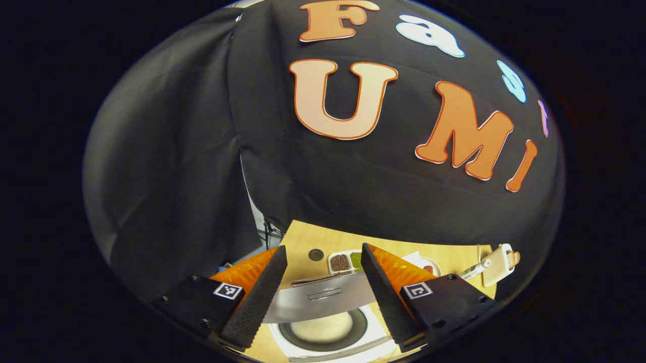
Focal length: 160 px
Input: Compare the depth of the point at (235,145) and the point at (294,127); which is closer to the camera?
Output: the point at (294,127)
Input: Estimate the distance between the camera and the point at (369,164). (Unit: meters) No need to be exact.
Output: 0.48 metres
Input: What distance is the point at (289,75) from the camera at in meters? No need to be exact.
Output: 0.39 metres
